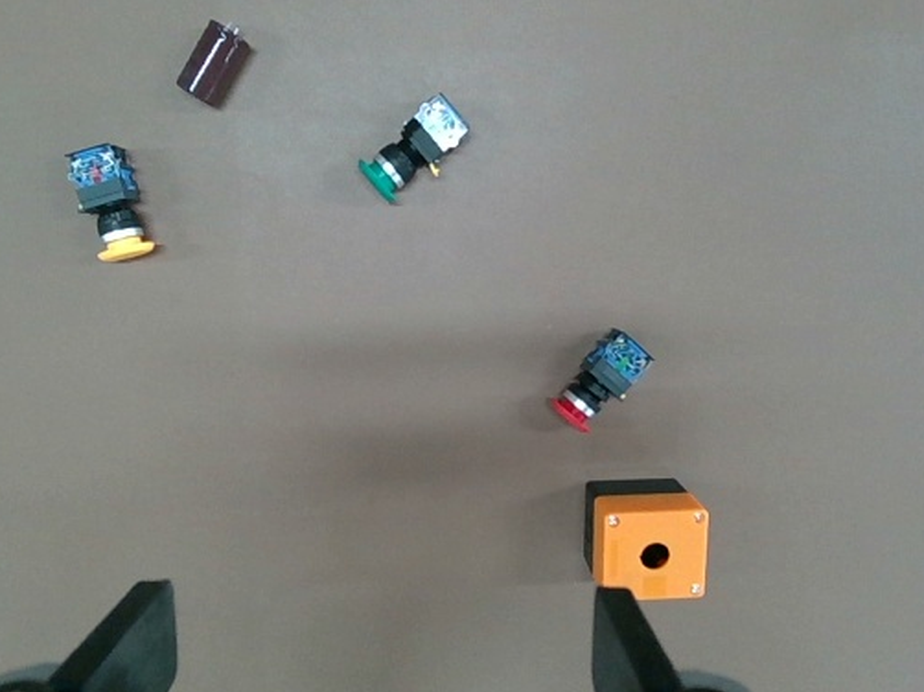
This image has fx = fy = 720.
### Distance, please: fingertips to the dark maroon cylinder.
About 0.437 m

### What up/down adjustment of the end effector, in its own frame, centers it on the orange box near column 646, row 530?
Down: 0.120 m

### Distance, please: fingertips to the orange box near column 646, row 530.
About 0.401 m

